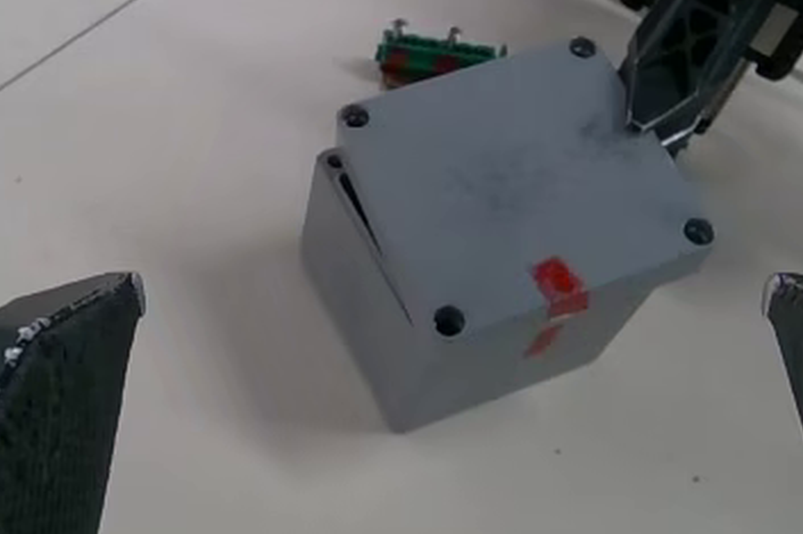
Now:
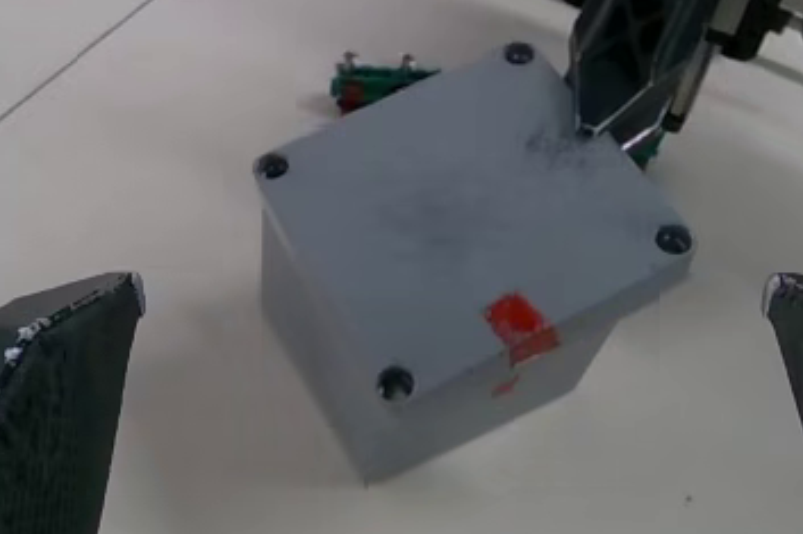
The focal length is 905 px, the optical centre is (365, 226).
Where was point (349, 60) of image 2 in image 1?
[397, 27]
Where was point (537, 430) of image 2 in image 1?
[561, 392]
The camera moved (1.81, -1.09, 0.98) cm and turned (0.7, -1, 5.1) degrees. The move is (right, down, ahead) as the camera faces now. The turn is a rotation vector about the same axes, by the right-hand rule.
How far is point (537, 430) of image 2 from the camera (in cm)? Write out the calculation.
In image 1: (561, 392)
Lens distortion: small
Corrected for the turn = (561, 392) rotated by (-0.7, 1, -5.1) degrees = (593, 385)
Shift in x = 593 - 537 = 56 px
Pixels from centre = 593 - 365 = 228 px
Depth = (focal length · move right - pixels from centre · move ahead) / shift = (905 · 1.81 - 228 · 0.98) / 56 = (1638.05 - 223.44) / 56 = 1414.61 / 56 = 25.3 cm
